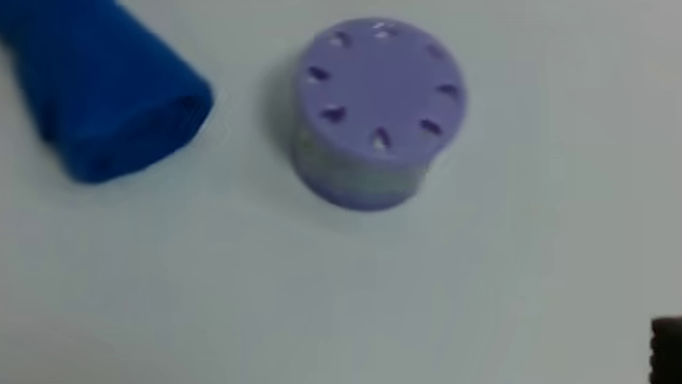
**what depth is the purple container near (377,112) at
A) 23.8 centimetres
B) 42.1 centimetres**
B

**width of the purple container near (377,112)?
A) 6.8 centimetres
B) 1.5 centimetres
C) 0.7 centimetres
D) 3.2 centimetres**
A

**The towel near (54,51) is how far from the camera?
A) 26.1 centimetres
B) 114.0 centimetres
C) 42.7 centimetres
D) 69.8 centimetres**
C

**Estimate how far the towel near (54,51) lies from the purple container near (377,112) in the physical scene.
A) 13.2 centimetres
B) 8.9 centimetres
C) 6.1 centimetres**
A

